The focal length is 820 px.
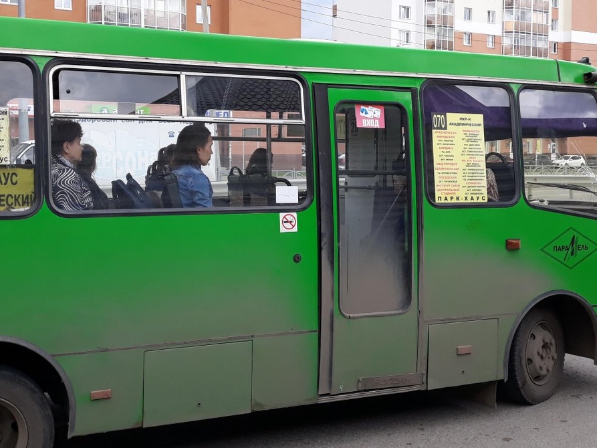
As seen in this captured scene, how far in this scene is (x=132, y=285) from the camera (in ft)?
15.3

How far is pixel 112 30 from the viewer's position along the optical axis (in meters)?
4.65

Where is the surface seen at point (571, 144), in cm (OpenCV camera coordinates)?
(217, -63, 661)

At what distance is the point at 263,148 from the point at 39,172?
141cm

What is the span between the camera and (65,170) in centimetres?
453

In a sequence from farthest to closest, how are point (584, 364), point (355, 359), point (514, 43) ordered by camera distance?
point (514, 43) → point (584, 364) → point (355, 359)

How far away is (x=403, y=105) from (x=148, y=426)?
2.72 m

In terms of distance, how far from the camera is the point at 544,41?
76357 mm

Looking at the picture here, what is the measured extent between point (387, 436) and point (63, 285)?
252 cm

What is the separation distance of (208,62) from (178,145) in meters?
0.55

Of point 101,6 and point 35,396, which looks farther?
point 101,6

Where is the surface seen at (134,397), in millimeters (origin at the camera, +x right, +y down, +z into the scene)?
(-951, 1000, 4734)

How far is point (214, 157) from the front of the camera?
4.98 meters

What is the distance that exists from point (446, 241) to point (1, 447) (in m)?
3.19

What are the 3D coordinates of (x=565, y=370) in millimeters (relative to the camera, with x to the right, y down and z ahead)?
(2420, 1320, 7604)

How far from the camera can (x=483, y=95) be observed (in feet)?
20.0

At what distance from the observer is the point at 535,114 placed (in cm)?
633

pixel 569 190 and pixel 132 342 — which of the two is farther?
pixel 569 190

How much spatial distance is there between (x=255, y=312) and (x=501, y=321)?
202 centimetres

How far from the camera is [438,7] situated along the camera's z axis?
229 ft

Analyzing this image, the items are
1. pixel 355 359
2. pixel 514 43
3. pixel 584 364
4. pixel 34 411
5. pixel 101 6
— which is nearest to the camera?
pixel 34 411

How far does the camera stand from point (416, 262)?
18.7 feet

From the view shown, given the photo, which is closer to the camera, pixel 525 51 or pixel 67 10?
pixel 67 10
